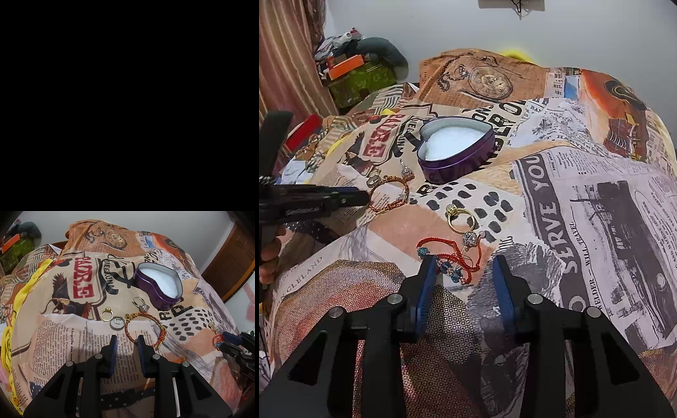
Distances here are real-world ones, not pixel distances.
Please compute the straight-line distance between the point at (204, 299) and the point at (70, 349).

My estimate is 26.7 cm.

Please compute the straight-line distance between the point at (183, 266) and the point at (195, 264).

My estimate is 178.7 cm.

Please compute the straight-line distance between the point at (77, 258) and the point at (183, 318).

My estimate is 25.0 cm.

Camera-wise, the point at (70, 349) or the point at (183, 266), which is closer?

The point at (70, 349) is nearer.

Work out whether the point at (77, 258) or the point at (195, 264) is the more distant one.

Farther: the point at (195, 264)

